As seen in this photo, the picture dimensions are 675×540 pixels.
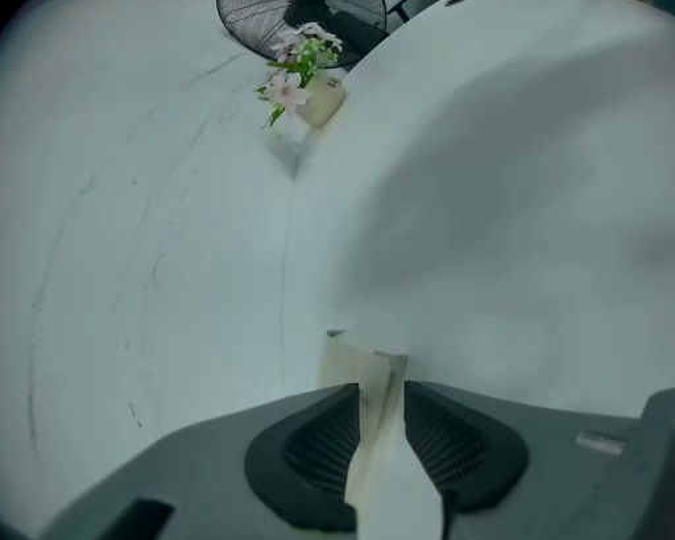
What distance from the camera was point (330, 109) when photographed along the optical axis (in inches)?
13.86

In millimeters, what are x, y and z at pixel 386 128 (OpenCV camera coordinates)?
(51, -164, 201)

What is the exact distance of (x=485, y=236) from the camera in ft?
0.305

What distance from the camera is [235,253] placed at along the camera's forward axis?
27.5 centimetres

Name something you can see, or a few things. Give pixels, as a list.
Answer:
- cream glasses case (359, 365)

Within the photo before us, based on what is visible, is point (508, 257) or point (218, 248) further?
point (218, 248)

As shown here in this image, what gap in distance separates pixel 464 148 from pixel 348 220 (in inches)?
4.85

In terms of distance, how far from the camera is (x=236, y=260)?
10.72 inches

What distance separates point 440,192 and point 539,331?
108 mm

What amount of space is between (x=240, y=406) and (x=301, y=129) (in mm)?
627

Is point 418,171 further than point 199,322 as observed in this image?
No

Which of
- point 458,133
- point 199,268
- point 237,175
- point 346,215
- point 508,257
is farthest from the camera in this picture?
point 237,175

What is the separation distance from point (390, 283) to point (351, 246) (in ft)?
0.207

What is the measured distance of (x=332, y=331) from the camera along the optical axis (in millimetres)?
176

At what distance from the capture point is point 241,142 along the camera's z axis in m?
0.360

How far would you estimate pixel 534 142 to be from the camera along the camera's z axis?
77 millimetres

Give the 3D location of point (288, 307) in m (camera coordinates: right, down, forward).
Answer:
(-0.067, 0.049, 0.264)

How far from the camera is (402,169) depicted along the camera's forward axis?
0.161 metres
